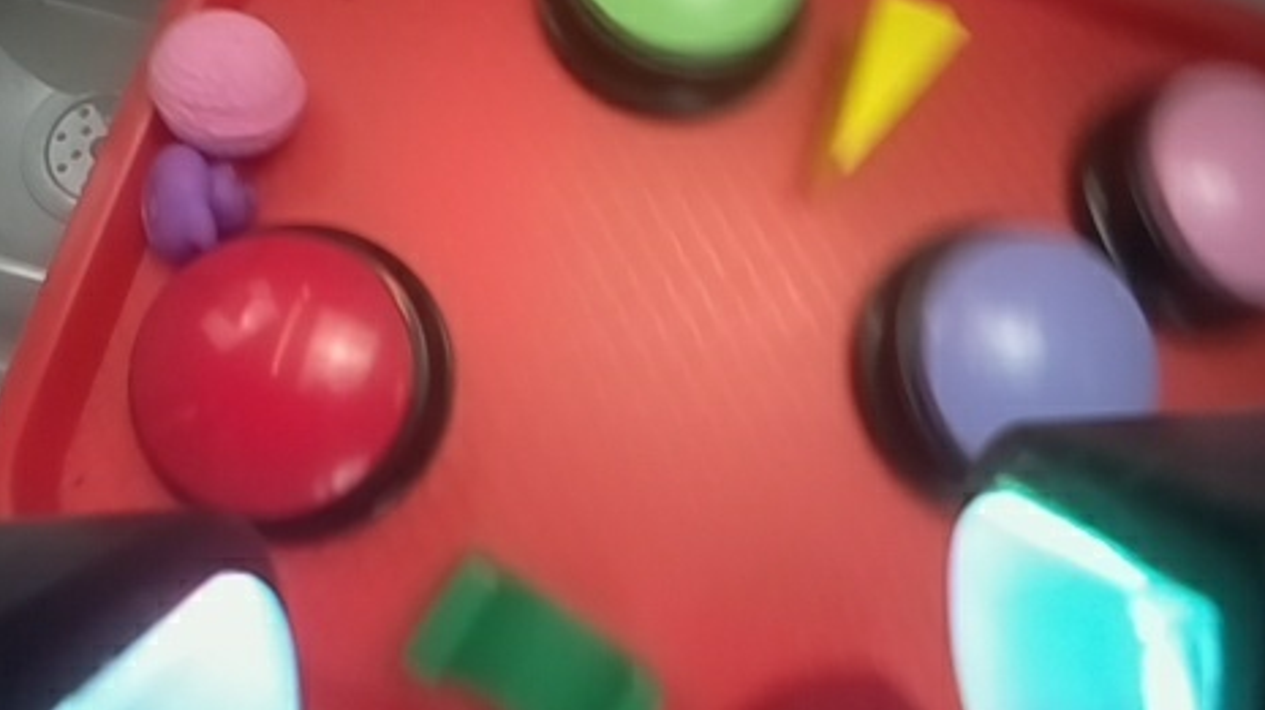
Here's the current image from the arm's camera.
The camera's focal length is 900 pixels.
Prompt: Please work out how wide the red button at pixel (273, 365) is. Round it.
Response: Roughly 7 cm.

